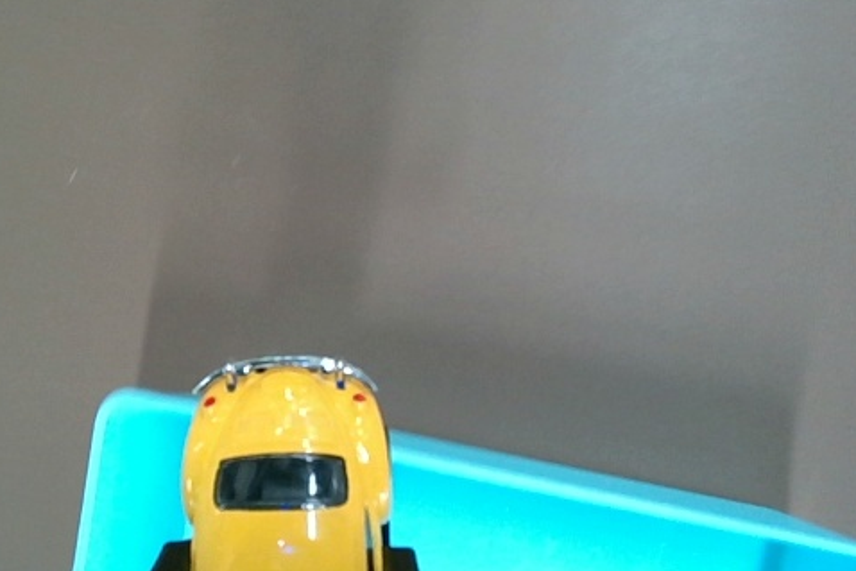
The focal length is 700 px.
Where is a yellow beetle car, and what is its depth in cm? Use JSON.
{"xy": [289, 448], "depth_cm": 13.9}
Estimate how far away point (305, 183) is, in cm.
36.9
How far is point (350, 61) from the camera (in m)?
0.36
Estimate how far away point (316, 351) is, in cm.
36.9
